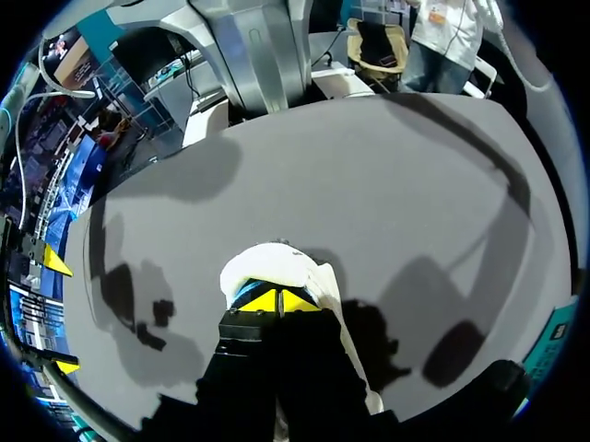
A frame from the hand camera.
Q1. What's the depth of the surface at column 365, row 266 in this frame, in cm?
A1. 20

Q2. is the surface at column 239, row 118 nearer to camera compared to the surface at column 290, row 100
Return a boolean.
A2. false

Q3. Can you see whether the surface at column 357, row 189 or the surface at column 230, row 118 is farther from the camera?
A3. surface at column 230, row 118

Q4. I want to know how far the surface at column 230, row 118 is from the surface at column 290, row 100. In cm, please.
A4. 28

